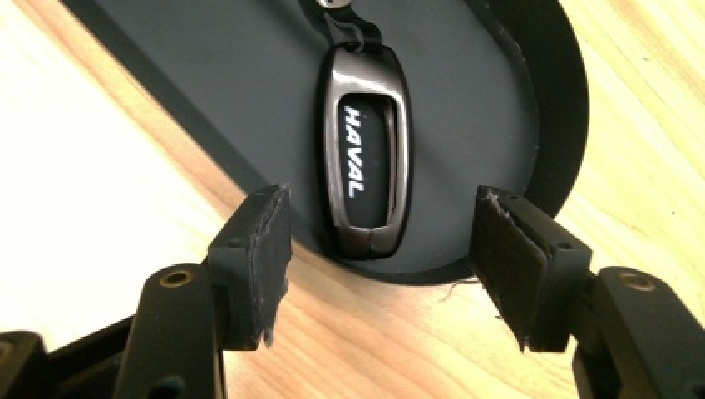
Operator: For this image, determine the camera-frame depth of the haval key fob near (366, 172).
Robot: 14.7 cm.
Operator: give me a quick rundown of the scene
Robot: A dark container with a rounded end sits on a light wood surface, with a HAVAL key fob and strap lying in it. Two black gripper fingers with worn pads reach in from the bottom left and bottom right.
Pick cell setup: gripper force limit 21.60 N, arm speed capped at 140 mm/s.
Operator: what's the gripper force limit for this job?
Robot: 21.60 N
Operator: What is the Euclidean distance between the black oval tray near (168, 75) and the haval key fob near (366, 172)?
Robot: 9.2 cm.
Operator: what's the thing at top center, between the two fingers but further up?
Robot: It's a car key fob in a shiny dark metallic case with HAVAL lettering.
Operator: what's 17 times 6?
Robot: 102
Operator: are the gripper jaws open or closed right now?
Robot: The jaws are open, with a clear gap between them.
